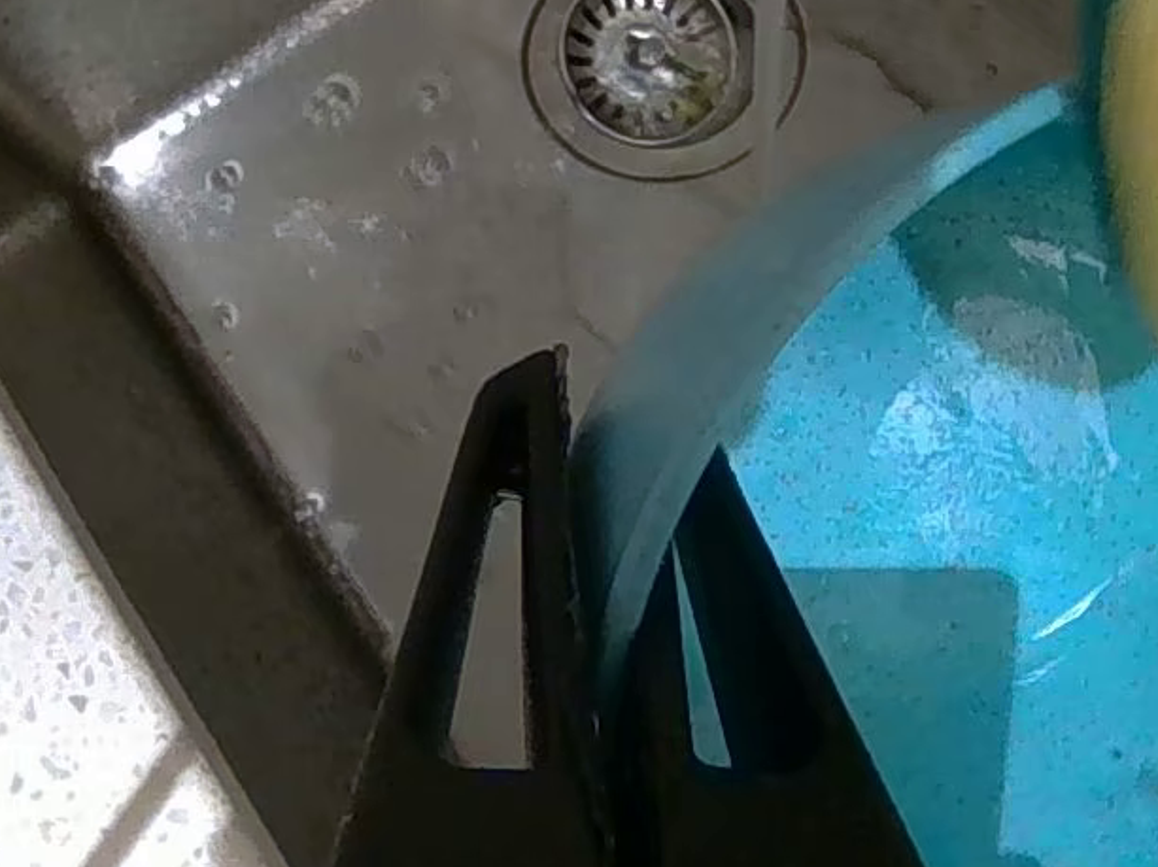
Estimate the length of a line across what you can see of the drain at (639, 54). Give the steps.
Actual size ≈ 8.9 cm
Edge pixels: (524, 56), (752, 53)
Size in pixels = √((752 − 524)² + (56 − 53)²) = 228 px
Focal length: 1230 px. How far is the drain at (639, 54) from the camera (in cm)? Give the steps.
Distance = focal length × actual size / size in pixels = 1230 × 8.9 / 228 = 48.0 cm
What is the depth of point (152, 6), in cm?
44.4
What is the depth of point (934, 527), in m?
0.150
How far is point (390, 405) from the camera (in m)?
0.460
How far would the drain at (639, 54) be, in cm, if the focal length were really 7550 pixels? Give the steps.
Distance = focal length × actual size / size in pixels = 7550 × 8.9 / 228 = 294.7 cm
